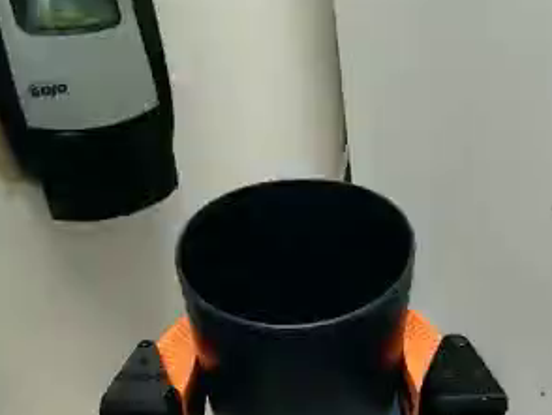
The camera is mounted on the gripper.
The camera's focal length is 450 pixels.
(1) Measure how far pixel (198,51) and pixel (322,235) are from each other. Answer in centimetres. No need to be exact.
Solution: 30
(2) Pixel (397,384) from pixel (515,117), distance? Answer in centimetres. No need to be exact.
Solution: 21
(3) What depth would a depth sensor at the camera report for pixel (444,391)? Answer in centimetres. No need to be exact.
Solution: 12
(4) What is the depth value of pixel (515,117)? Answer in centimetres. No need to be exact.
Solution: 27
